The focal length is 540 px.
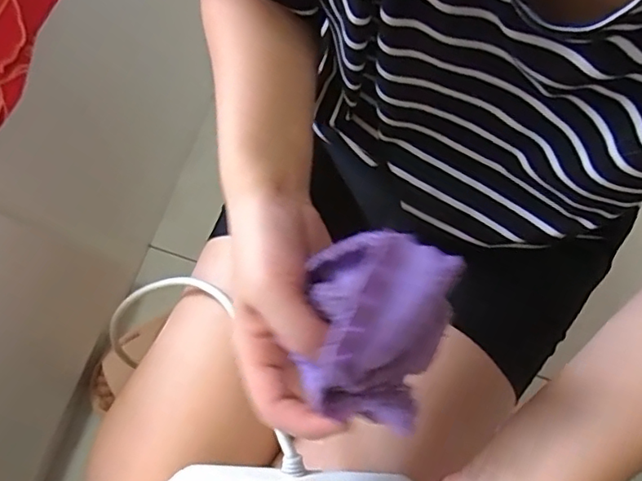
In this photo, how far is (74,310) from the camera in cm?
67.7

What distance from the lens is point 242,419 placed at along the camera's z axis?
358mm

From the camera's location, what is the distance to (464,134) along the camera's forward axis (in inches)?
13.81

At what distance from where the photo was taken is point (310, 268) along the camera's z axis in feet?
0.921

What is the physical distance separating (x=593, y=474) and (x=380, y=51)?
25.5 cm

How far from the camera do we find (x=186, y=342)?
40.3 centimetres

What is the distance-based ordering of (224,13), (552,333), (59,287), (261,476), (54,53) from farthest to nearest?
(59,287), (54,53), (552,333), (224,13), (261,476)

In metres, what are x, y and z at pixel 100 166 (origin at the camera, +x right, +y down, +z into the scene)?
(-0.263, -0.089, 0.668)

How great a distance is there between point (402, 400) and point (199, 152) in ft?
2.151

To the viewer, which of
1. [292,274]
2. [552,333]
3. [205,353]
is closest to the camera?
[292,274]

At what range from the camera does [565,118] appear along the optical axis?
11.80 inches

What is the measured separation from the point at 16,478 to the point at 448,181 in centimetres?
58.8

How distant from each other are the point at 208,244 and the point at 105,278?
32.4 centimetres

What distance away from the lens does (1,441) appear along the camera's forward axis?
1.955 feet

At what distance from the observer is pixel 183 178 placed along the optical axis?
2.766 ft

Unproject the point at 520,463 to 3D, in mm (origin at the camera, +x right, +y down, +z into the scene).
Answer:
(105, 117, 279)

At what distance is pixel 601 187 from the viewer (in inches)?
12.04

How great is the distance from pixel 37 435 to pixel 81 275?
0.189 metres

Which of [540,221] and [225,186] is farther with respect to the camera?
[540,221]

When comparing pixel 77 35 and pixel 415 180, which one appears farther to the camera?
pixel 77 35

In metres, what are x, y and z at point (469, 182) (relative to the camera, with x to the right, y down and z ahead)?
(0.105, -0.041, 0.379)

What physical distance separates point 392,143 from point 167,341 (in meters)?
0.223

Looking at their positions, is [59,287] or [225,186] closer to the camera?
[225,186]
